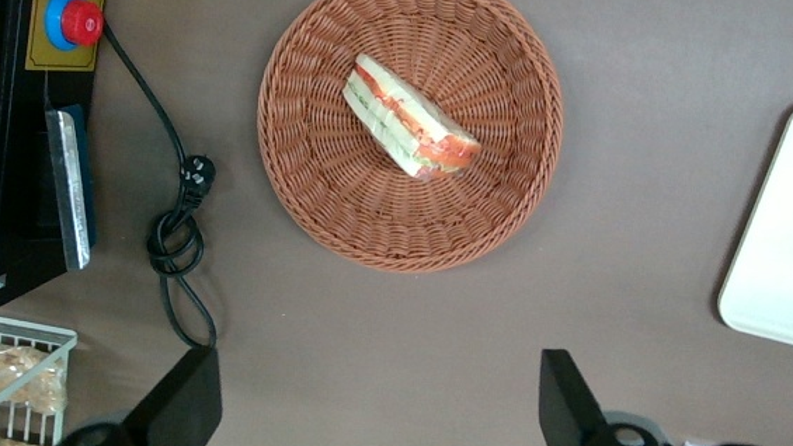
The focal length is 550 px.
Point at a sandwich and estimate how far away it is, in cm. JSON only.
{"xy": [409, 117], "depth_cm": 46.7}
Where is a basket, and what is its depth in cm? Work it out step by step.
Position in the image: (302, 198)
Edge pixels: (257, 120), (562, 120)
Span in the image = 562 - 257 = 305 px
True span ~ 29.2 cm
Depth = focal length * true span / span in the image = 550 * 29.2 / 305 = 52.7 cm
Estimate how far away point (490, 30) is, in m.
0.52
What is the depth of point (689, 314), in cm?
61.3
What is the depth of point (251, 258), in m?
0.61
